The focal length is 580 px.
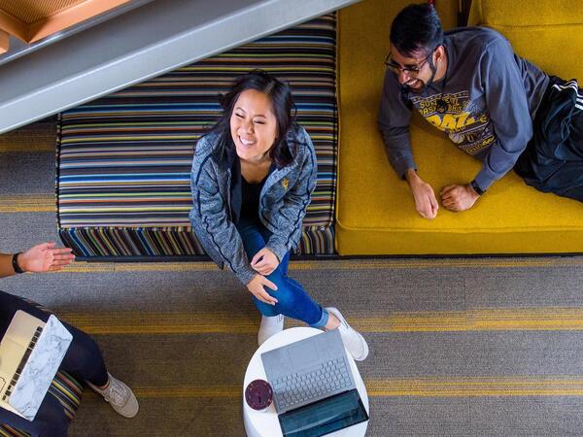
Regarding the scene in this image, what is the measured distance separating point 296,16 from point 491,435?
2.04 m

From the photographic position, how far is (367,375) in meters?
2.42

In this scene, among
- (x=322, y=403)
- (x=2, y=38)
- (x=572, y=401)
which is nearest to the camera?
(x=2, y=38)

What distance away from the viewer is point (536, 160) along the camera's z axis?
2086 millimetres

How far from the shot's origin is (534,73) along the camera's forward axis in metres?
2.09

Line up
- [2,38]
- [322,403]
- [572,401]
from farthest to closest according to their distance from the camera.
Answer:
[572,401] > [322,403] > [2,38]

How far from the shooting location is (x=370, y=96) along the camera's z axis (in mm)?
2348

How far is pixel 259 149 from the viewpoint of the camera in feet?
5.65

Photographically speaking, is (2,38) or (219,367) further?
(219,367)

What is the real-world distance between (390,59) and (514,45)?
2.40ft

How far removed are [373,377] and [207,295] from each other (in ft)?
2.61

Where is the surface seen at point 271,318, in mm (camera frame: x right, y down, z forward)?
(-82, 409, 2387)

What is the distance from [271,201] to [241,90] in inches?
18.7

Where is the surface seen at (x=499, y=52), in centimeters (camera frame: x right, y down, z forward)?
(67, -53, 186)

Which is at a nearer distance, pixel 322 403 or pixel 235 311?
pixel 322 403

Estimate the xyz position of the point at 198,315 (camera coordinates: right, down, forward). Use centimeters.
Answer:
(-41, 42, 255)

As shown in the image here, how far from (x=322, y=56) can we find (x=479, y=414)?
5.21 ft

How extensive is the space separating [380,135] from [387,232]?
1.27 feet

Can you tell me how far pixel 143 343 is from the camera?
251 centimetres

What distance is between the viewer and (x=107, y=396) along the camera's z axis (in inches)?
91.7

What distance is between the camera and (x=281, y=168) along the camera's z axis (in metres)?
1.85

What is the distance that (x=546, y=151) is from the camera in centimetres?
206

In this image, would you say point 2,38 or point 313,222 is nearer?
point 2,38
